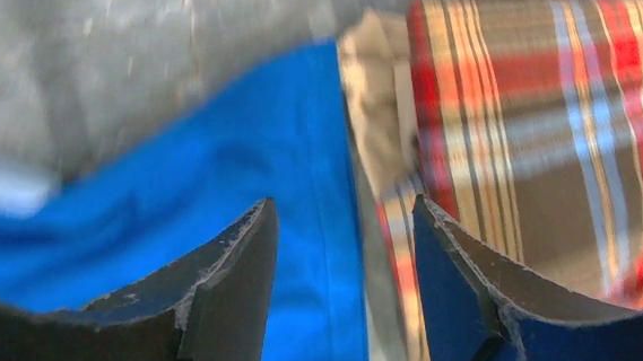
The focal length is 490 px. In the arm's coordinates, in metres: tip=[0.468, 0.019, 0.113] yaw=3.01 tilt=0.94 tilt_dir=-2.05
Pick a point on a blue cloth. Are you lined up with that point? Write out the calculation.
Blue cloth: at (258, 147)
Going straight down, the gripper lands at: (265, 185)
Error right in the image ≈ -0.003 m
Error up in the image ≈ 0.019 m
Image right, in the arm's axes = (cos(yaw), sin(yaw)) = (cos(3.01), sin(3.01)) = (-0.991, 0.131)
Image up, in the arm's axes = (-sin(yaw), cos(yaw)) = (-0.131, -0.991)
Move = error right × image right + error up × image up = -0.003 × (-0.991, 0.131) + 0.019 × (-0.131, -0.991) = (0.000, -0.019) m
New position = tip + move = (0.468, 0.019) + (0.000, -0.019) = (0.468, 0.000) m
Distance to move = √(0.000² + (-0.019)²) = 0.019 m
Lined up (within 0.02 m)? 0.019 < 0.02, so yes
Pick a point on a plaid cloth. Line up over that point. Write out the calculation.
Plaid cloth: at (590, 165)
Going straight down, the gripper lands at: (265, 185)
Error right in the image ≈ 0.132 m
Error up in the image ≈ 0.010 m
Image right, in the arm's axes = (cos(yaw), sin(yaw)) = (cos(3.01), sin(3.01)) = (-0.991, 0.131)
Image up, in the arm's axes = (-sin(yaw), cos(yaw)) = (-0.131, -0.991)
Move = error right × image right + error up × image up = 0.132 × (-0.991, 0.131) + 0.010 × (-0.131, -0.991) = (-0.132, 0.007) m
New position = tip + move = (0.468, 0.019) + (-0.132, 0.007) = (0.336, 0.026) m
Distance to move = √((-0.132)² + 0.007²) = 0.132 m
Lined up to begin with (within 0.02 m)? 0.132 ≥ 0.02, so no
